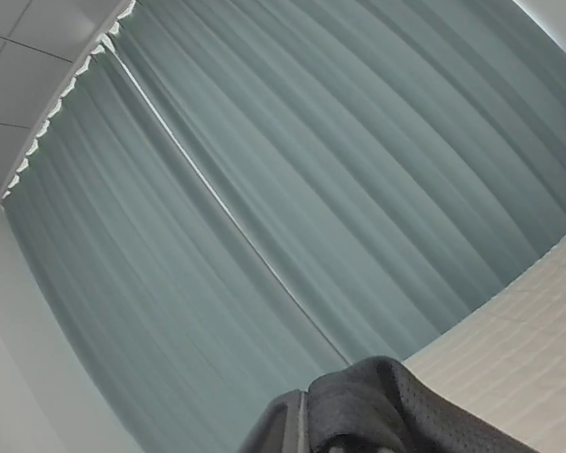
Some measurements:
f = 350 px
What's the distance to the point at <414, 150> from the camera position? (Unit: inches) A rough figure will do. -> It's 58 inches away.
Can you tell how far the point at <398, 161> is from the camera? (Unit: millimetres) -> 1497 millimetres or so.
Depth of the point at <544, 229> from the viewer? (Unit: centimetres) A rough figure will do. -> Estimated at 130 centimetres.
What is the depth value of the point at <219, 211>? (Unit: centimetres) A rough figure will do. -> Roughly 181 centimetres.
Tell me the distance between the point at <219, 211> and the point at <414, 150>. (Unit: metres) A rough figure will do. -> Looks like 1.00 metres.
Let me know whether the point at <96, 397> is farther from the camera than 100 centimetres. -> yes
